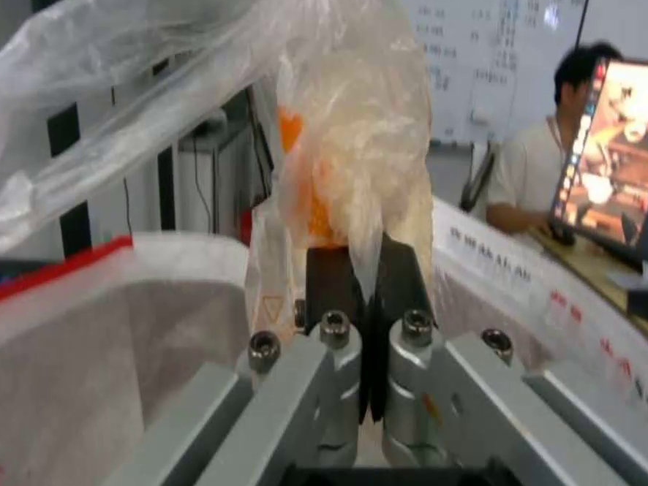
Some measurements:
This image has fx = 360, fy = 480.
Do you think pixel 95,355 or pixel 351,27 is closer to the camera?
Pixel 351,27 sits closer.
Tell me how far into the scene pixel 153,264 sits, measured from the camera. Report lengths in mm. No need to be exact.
Depth: 264 millimetres.
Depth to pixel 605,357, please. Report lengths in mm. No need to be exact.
I'd say 151 millimetres.
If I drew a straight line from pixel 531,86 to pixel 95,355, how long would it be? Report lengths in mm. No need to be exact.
My estimate is 2973 millimetres.
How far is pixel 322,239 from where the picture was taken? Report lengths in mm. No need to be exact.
The camera is 124 millimetres from pixel 322,239.
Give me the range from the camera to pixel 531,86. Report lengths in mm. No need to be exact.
Looks like 2537 millimetres.
